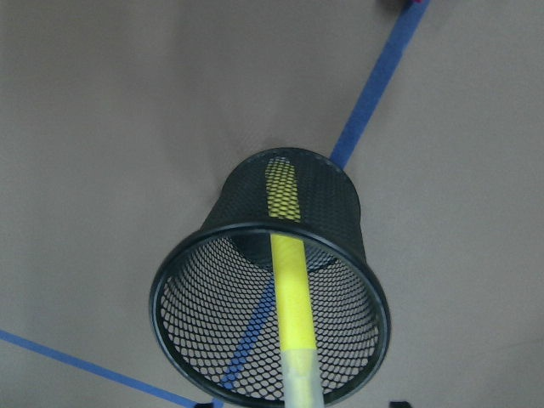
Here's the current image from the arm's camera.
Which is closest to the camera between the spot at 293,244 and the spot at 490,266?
The spot at 293,244 is nearer.
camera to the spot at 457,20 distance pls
It's roughly 7.1 in from the lens.
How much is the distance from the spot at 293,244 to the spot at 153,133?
4.3 in or so.
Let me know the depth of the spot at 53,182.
The spot at 53,182 sits about 9.6 in away.
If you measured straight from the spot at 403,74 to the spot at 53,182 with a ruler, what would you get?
About 8.3 in apart.
